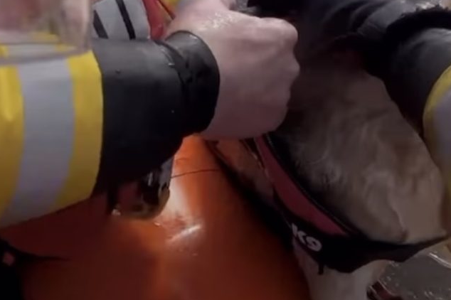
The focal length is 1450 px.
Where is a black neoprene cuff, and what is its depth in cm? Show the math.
Location: (151, 102)
Endpoints: (101, 191), (187, 33)
Apparent size = sqrt((187 - 101)**2 + (191 - 33)**2) = 180 px
Real size ~ 15.1 cm
Depth = focal length * real size / apparent size = 1450 * 15.1 / 180 = 121.6 cm
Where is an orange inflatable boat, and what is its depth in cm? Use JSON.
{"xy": [173, 283], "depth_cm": 149.9}
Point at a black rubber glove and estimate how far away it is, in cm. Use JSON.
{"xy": [346, 17], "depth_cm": 140.3}
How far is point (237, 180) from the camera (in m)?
1.66
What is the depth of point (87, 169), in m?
1.17
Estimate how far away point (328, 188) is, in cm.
157.4
